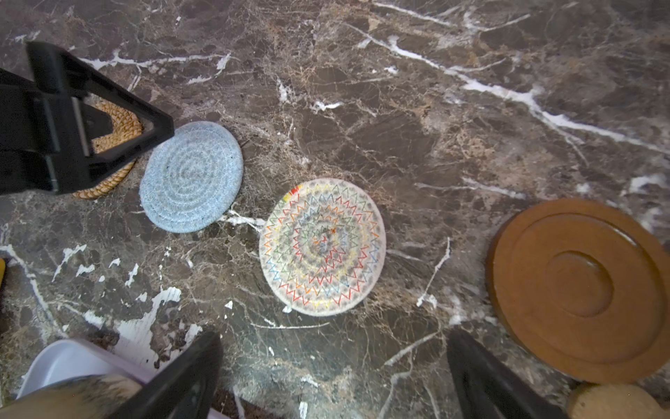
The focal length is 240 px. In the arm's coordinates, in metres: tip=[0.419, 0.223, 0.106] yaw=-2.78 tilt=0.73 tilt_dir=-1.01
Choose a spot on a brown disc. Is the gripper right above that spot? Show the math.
Brown disc: at (578, 268)
Going straight down, the gripper lands at: (350, 310)
Gap right in the picture ≈ 0.158 m
Gap up in the picture ≈ 0.028 m
Picture right, in the arm's axes = (cos(yaw), sin(yaw)) = (cos(-2.78), sin(-2.78)) = (-0.935, -0.354)
Picture up, in the arm's axes = (-sin(yaw), cos(yaw)) = (0.354, -0.935)
Move = gap right * picture right + gap up * picture up = 0.158 * (-0.935, -0.354) + 0.028 * (0.354, -0.935) = (-0.138, -0.082) m
Target = tip + move = (0.419, 0.223) + (-0.138, -0.082) = (0.281, 0.141) m
Length of the move = sqrt((-0.138)^2 + (-0.082)^2) = 0.161 m
Lined up (within 0.02 m)? 0.161 >= 0.02, so no
